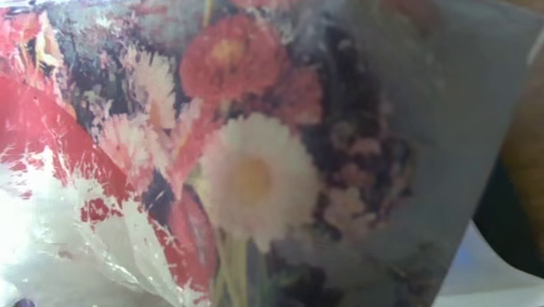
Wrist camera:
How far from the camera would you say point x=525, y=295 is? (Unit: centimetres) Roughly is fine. ~15 cm.
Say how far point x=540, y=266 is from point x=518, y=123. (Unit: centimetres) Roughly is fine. ~6 cm.
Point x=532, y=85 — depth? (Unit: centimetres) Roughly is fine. ~16 cm.
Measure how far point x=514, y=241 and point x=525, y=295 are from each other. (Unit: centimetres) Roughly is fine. ~2 cm.
